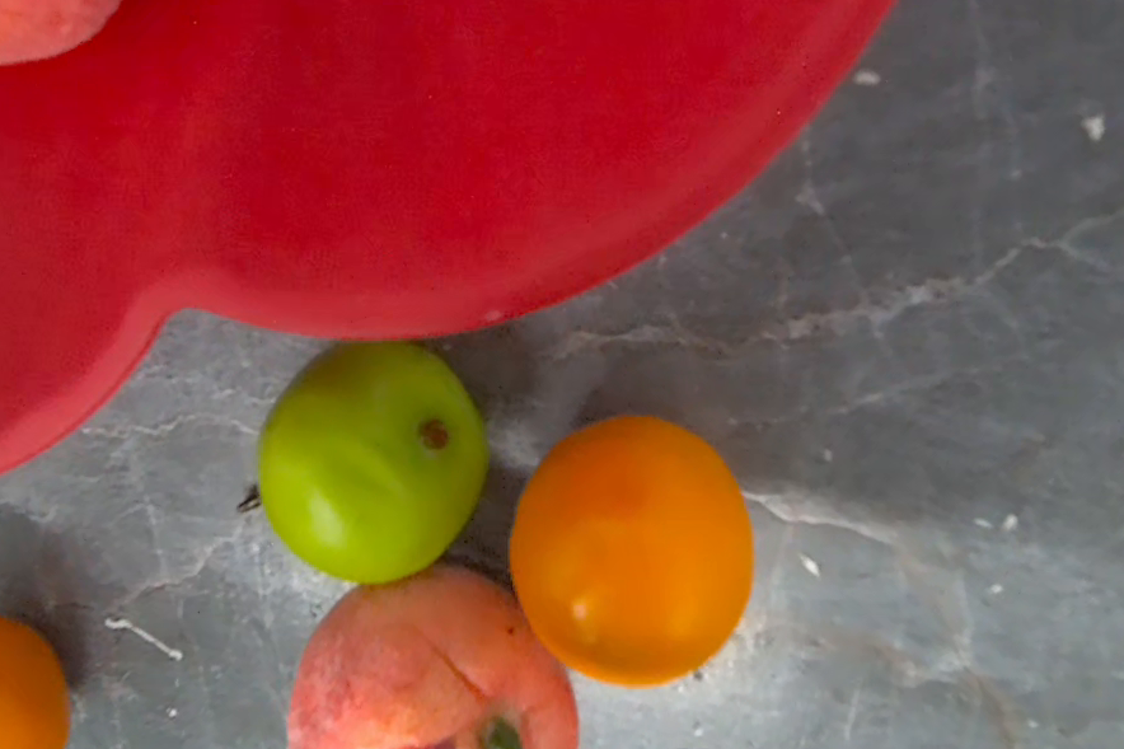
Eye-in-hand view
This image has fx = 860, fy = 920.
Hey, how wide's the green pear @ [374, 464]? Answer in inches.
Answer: 1.1 inches
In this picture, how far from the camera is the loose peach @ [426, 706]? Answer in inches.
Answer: 4.3 inches
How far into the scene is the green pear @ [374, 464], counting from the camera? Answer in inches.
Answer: 4.2 inches
